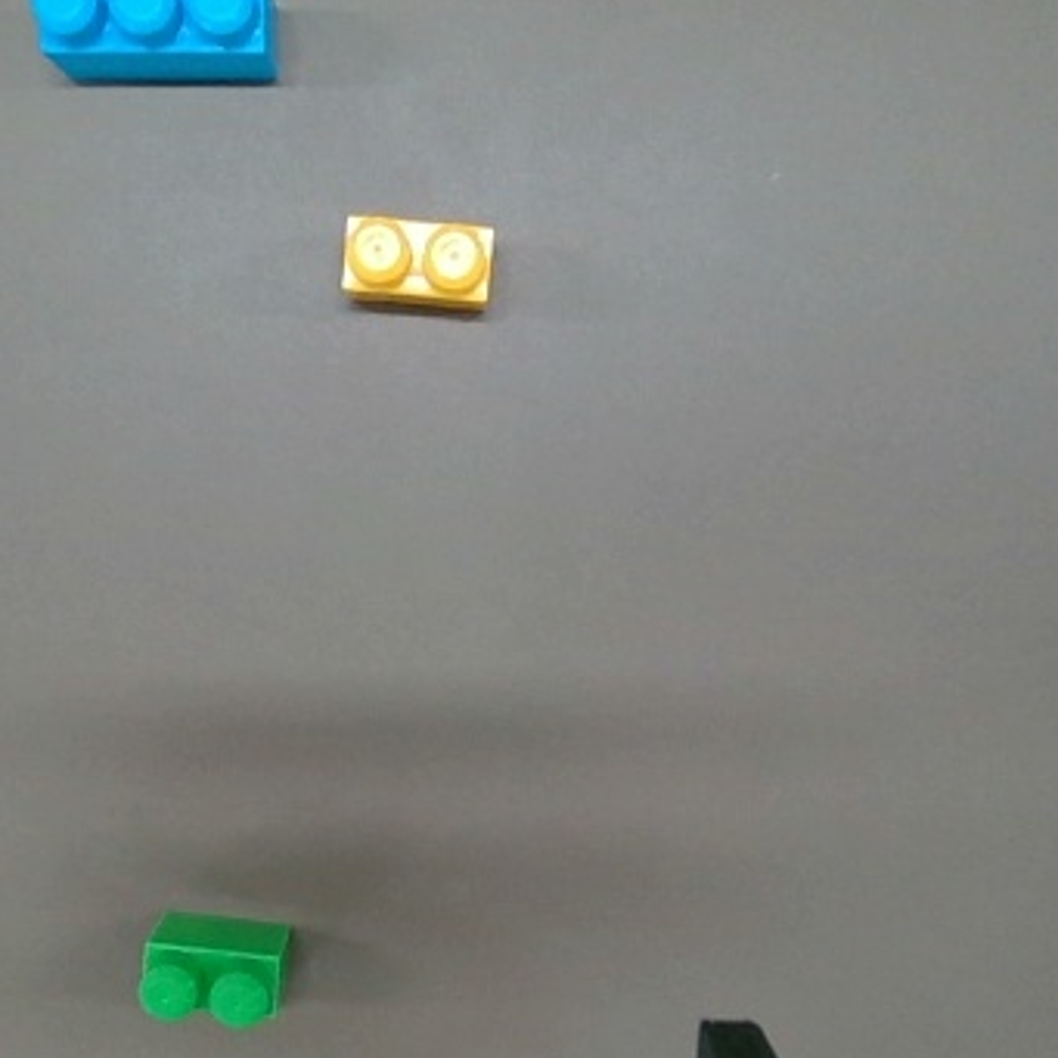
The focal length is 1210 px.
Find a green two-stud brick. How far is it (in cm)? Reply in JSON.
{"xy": [218, 972], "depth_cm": 54.5}
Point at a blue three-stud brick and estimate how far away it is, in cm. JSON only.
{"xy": [153, 26], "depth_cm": 48.0}
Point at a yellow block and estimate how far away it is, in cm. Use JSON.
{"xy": [423, 259], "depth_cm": 49.7}
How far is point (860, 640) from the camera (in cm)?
56.4
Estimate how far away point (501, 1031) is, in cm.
59.2
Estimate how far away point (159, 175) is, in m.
0.54
